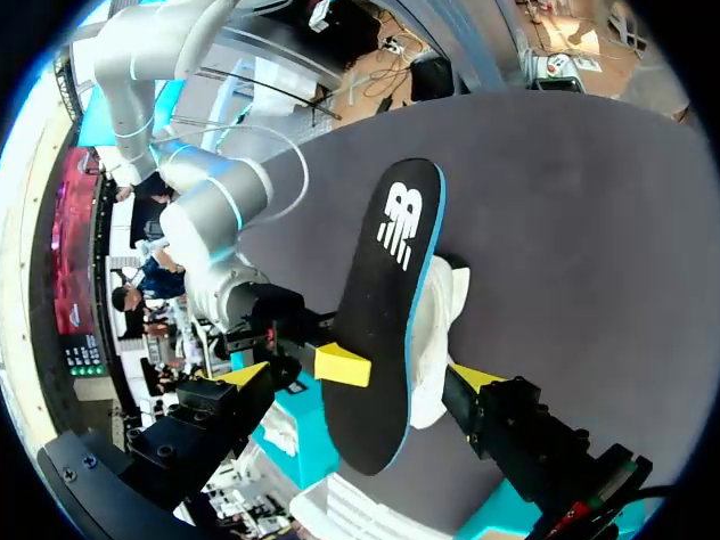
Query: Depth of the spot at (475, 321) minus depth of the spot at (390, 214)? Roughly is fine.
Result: In this image, the spot at (475, 321) is behind the spot at (390, 214) by roughly 168 millimetres.
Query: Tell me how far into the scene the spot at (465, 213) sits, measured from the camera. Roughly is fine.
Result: Seen from the camera, the spot at (465, 213) lies at a depth of 342 millimetres.
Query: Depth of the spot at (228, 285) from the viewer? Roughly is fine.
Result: The distance from the camera to the spot at (228, 285) is 258 millimetres.
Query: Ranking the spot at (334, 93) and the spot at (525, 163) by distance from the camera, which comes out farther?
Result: As for the spot at (334, 93) and the spot at (525, 163), the farther away is the spot at (334, 93).
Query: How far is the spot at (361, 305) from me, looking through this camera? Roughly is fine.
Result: From the lens, the spot at (361, 305) is about 169 millimetres away.
